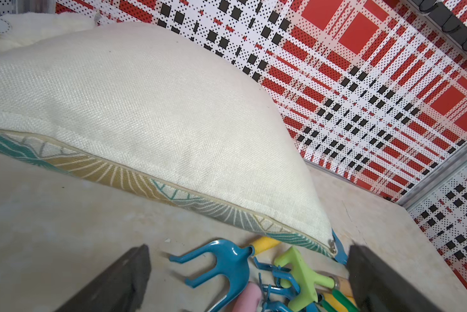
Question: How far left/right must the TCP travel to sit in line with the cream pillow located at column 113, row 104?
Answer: The lateral move that lines the hand up with the cream pillow located at column 113, row 104 is 12.5 cm left.

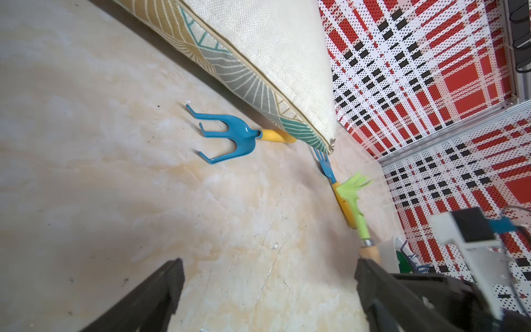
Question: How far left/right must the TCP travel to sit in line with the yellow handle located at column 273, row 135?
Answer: The lateral move that lines the hand up with the yellow handle located at column 273, row 135 is 1.0 cm right.

